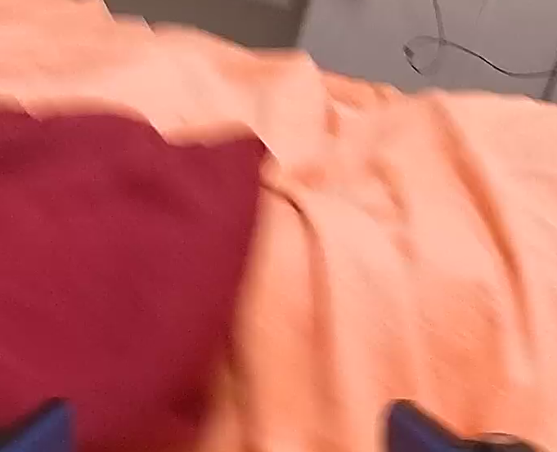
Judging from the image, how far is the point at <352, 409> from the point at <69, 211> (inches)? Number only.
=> 5.8
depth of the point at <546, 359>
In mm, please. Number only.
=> 254
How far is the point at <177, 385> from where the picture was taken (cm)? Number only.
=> 20.1
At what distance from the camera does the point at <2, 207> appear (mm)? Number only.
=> 255
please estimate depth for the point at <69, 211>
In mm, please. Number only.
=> 257
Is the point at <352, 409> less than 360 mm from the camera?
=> yes
